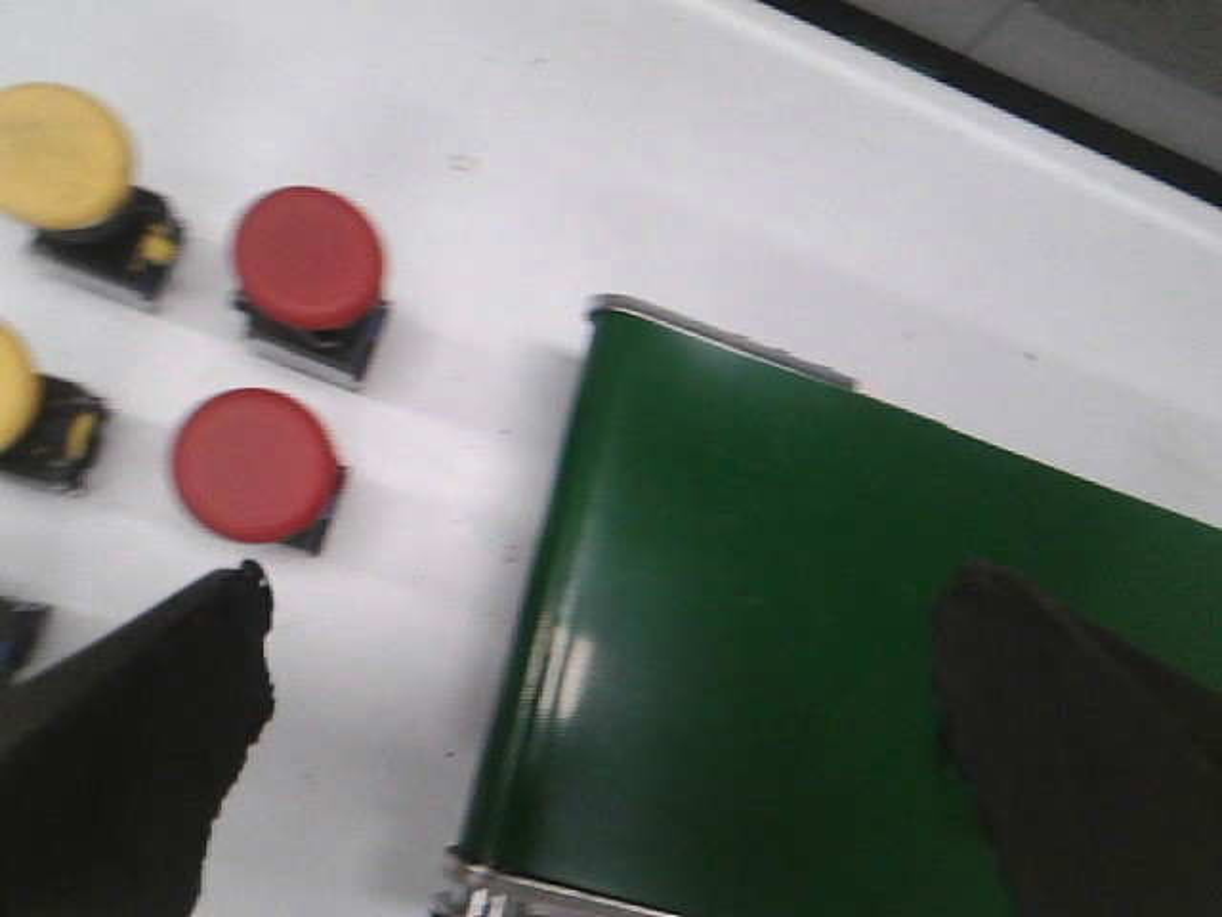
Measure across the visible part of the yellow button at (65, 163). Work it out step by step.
True size ≈ 3.6 cm
Edges: (65, 86), (65, 228)
Size in pixels = 228 − 86 = 142 px
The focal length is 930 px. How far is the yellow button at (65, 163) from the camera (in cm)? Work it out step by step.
Distance = focal length × true size / size in pixels = 930 × 3.6 / 142 = 23.6 cm
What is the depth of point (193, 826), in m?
0.09
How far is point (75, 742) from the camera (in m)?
0.07
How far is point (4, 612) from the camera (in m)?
0.24
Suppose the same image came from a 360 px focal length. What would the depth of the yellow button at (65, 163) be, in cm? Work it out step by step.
Distance = focal length × true size / size in pixels = 360 × 3.6 / 142 = 9.1 cm
